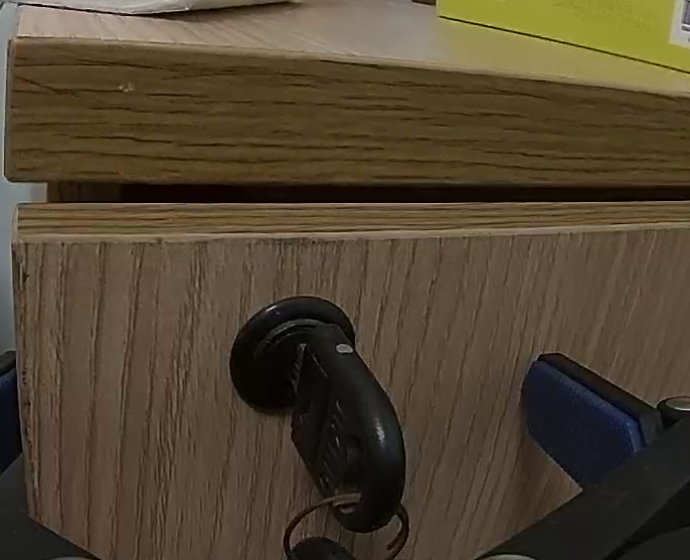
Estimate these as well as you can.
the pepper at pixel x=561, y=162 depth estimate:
No pepper in this image.
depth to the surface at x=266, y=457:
13.3 cm.
